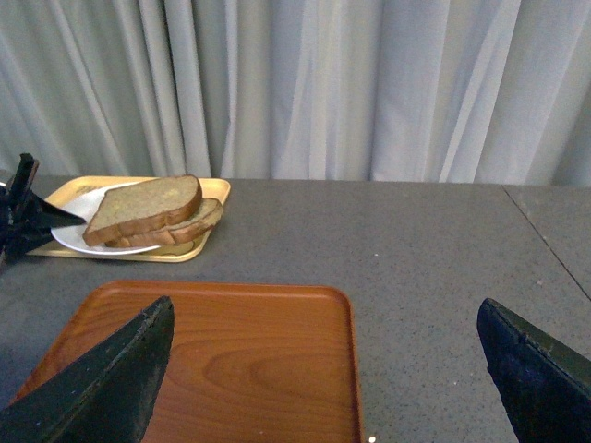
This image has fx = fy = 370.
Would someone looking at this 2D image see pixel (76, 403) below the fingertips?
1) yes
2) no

1)

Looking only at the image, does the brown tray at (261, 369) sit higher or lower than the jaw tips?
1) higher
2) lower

2)

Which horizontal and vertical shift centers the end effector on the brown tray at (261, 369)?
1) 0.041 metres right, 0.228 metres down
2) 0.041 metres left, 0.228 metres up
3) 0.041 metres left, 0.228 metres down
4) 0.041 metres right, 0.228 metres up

3)

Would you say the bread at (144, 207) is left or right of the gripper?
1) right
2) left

2)

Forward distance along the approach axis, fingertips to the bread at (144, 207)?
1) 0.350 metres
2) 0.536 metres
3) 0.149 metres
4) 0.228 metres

1)

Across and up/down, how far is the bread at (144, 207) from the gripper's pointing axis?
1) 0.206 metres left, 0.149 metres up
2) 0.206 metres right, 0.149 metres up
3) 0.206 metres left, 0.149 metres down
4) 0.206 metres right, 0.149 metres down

3)

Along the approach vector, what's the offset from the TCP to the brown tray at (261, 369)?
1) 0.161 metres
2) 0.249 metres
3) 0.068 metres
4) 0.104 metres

1)

